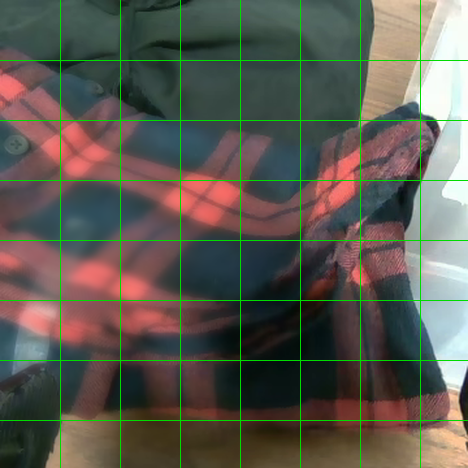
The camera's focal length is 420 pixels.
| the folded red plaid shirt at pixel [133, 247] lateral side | Left. |
